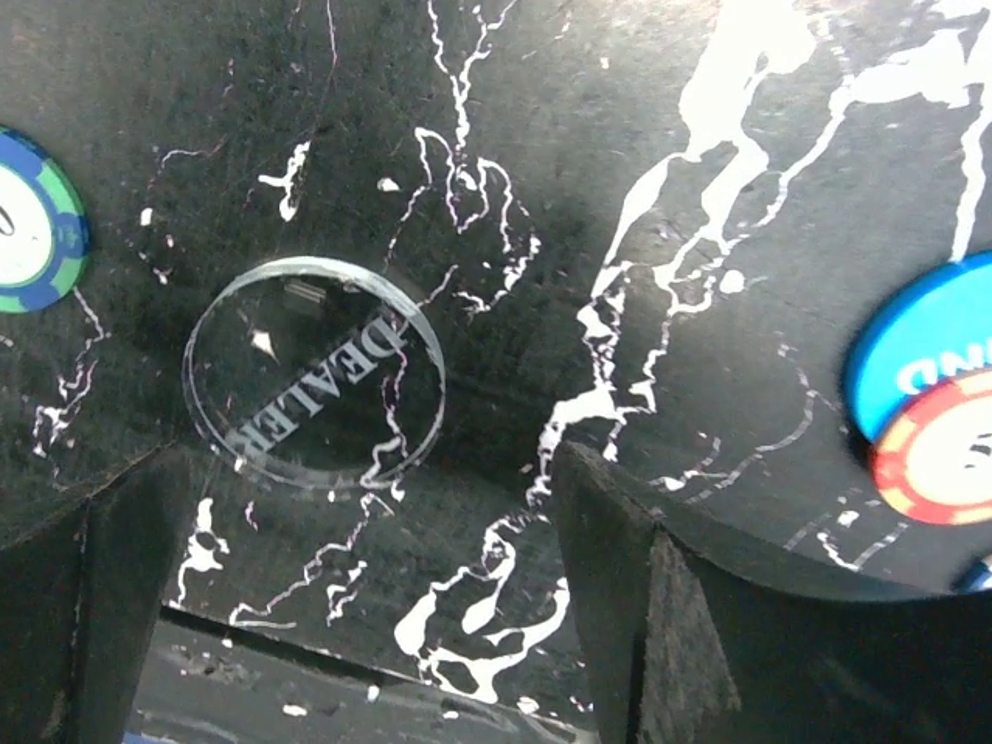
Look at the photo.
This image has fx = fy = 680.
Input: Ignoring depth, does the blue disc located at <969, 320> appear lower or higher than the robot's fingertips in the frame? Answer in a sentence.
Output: The blue disc located at <969, 320> is higher in the frame.
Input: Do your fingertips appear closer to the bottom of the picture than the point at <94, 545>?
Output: No.
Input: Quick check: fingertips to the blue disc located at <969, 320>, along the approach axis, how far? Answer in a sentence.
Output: Along the gripper's pointing direction, the blue disc located at <969, 320> lies ahead of the fingertips by 0.009 metres.
